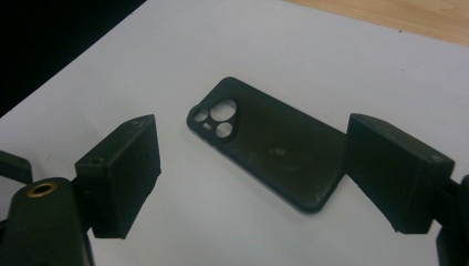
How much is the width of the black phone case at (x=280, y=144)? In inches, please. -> 3.0 inches
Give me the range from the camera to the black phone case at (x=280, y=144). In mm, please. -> 221 millimeters
